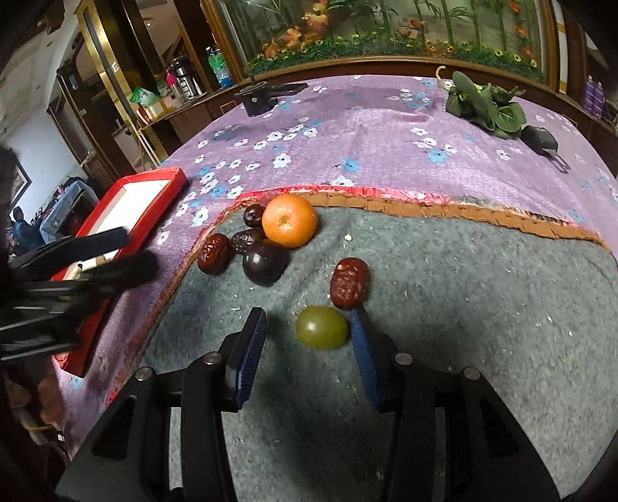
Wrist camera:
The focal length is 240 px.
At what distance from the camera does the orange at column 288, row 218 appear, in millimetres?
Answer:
Estimated at 147 millimetres.
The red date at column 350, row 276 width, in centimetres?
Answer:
2.0 centimetres or so.
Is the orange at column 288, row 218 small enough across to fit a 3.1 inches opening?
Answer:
yes
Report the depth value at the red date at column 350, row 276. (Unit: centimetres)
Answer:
I'd say 12.2 centimetres.
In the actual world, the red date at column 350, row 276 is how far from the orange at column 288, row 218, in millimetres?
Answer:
Best guess: 54 millimetres.
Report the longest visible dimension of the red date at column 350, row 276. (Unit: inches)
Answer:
It's about 1.1 inches long.
